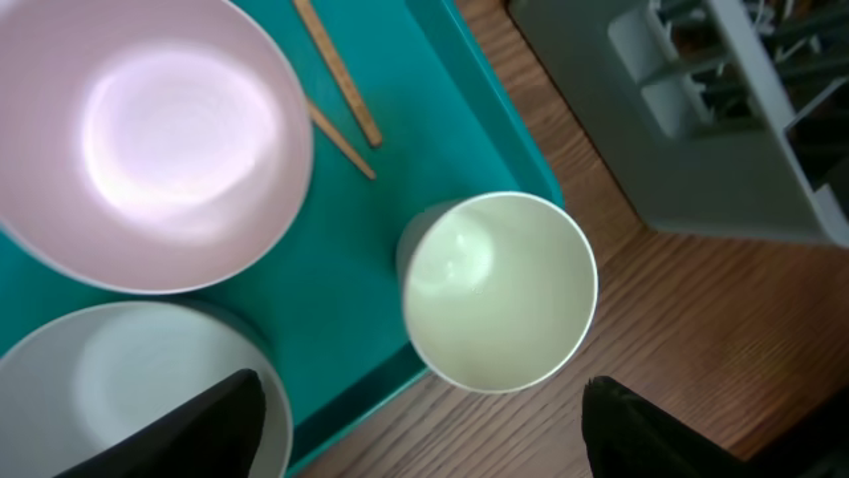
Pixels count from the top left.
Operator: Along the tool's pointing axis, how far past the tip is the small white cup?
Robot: 8.9 cm
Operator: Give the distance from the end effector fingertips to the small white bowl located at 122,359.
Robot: 18.9 cm
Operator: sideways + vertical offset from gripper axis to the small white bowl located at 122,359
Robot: left: 14.8 cm / down: 7.2 cm
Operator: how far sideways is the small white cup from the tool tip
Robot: right: 3.2 cm
